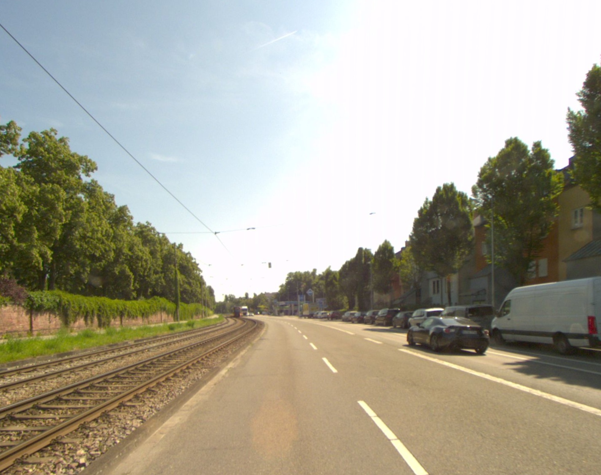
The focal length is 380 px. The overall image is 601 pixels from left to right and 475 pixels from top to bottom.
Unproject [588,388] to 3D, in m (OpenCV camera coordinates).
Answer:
(5.74, 3.02, 7.45)

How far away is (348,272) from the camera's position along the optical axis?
7083 centimetres

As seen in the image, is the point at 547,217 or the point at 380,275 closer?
the point at 547,217

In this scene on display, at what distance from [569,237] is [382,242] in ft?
102

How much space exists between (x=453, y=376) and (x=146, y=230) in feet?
181

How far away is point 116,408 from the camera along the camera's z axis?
615cm

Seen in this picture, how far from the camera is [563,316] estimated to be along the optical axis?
1364cm

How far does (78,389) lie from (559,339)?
1552cm

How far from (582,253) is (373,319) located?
77.0 ft

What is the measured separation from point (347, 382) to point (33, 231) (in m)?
23.8

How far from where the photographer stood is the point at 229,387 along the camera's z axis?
319 inches

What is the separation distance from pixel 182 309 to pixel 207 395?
5856 centimetres

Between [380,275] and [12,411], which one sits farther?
[380,275]

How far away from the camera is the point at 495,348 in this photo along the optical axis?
1061 cm

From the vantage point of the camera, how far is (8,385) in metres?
8.82

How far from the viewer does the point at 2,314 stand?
20237mm

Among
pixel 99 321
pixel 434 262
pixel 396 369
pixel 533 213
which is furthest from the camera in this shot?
pixel 434 262

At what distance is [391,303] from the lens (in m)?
53.6

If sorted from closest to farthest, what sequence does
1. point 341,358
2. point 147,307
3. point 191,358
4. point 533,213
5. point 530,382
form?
point 530,382, point 341,358, point 191,358, point 533,213, point 147,307

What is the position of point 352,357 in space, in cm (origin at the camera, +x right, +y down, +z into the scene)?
(174, 409, 1263)

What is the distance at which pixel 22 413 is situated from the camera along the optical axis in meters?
5.88

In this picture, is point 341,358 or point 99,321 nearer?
point 341,358

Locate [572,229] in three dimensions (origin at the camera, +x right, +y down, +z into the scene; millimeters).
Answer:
(17033, -269, 25534)
